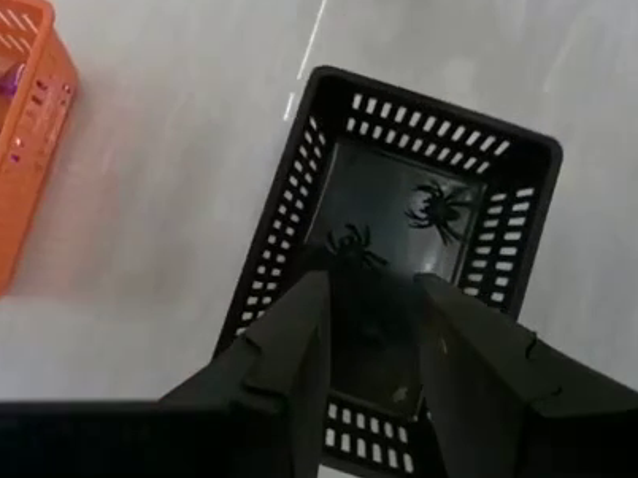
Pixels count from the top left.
[request] Would the dark spider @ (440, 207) sit on the left once the photo is rotated through 180 degrees?
[reply] yes
[request] Would the dark spider sit on the right once the photo is rotated through 180 degrees?
[reply] no
